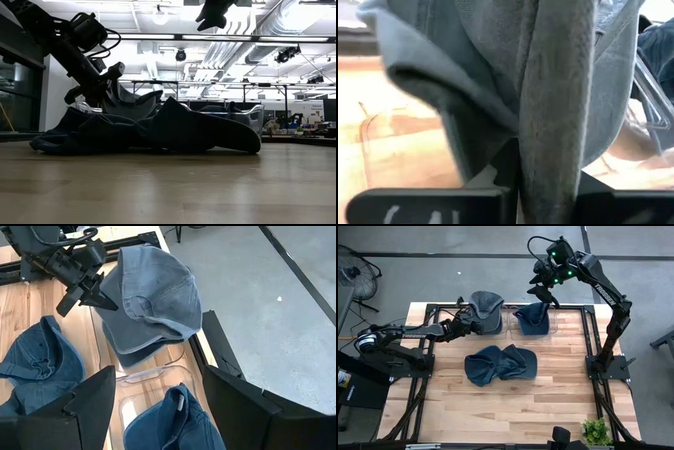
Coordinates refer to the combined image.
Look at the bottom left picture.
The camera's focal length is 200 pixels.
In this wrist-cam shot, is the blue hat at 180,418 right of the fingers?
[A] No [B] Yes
B
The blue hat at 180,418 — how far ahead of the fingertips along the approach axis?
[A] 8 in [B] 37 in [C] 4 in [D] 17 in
A
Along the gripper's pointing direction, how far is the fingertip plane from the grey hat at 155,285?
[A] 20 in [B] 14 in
B
